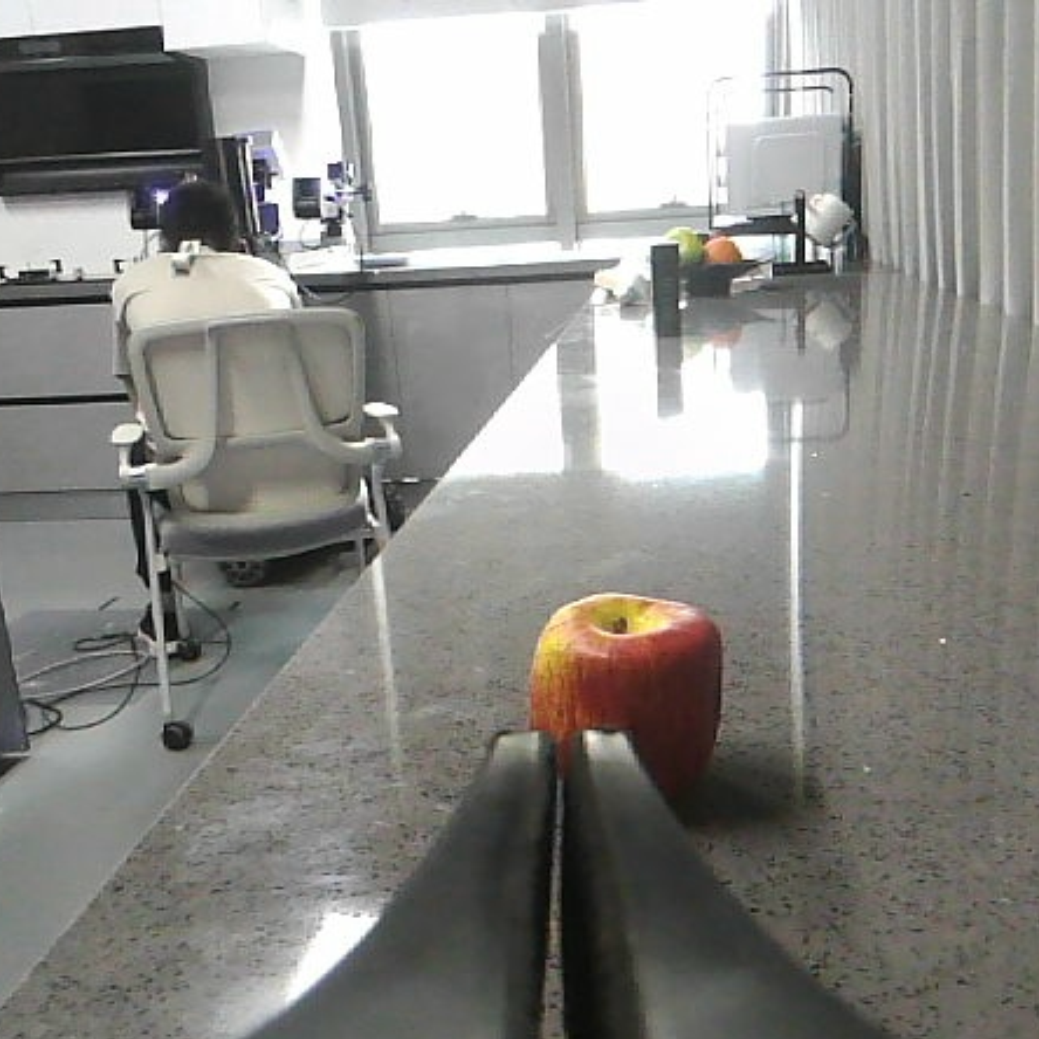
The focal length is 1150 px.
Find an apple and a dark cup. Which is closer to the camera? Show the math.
Apple: pixel (625, 691), depth ≈ 36.9 cm
Dark cup: pixel (665, 289), depth ≈ 172.4 cm
Compare the depths: 36.9 < 172.4
Closer to the camera: apple
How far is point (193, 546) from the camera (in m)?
2.384
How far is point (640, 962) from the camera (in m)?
0.080
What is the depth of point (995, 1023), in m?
0.286
